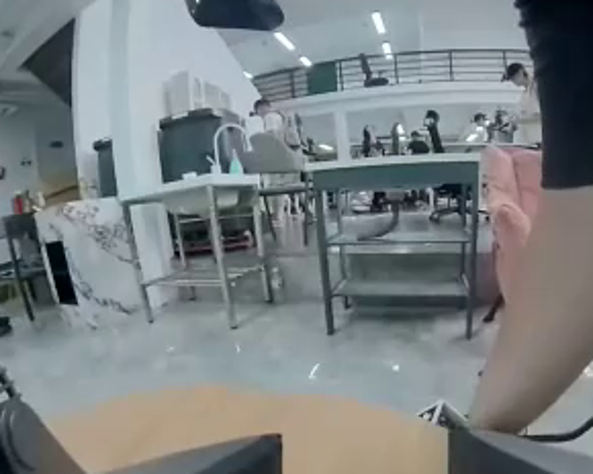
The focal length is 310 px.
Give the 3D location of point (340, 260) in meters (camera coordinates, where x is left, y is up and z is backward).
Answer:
(-0.241, -0.128, -1.690)

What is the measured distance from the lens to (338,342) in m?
1.307

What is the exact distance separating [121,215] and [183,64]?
227.9cm

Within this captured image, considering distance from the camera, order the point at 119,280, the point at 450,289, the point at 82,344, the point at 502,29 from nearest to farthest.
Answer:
the point at 450,289, the point at 82,344, the point at 119,280, the point at 502,29

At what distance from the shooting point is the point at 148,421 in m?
0.271

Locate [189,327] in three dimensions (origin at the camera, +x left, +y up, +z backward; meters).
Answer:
(0.620, -0.499, -1.697)

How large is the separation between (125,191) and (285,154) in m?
1.098

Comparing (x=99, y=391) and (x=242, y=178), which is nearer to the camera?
(x=99, y=391)

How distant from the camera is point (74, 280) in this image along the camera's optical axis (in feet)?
5.776

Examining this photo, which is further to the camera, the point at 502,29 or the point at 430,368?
the point at 502,29

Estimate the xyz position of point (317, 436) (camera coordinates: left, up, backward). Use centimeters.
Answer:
(-1.3, -16.9, -22.9)

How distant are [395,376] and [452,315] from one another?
0.615 metres

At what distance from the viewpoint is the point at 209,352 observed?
137.2 centimetres

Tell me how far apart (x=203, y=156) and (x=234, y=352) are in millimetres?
1360

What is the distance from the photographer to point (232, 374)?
1.155 meters

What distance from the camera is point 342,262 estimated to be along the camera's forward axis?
1684mm

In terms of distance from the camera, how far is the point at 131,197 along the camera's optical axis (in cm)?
172.4

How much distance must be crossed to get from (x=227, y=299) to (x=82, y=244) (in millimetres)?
1051

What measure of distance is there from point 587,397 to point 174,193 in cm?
199.2

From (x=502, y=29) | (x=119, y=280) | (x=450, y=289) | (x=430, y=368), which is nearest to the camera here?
(x=430, y=368)

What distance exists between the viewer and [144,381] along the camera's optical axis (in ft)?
3.834

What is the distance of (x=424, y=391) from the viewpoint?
87.2 centimetres

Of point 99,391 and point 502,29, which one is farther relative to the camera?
point 502,29
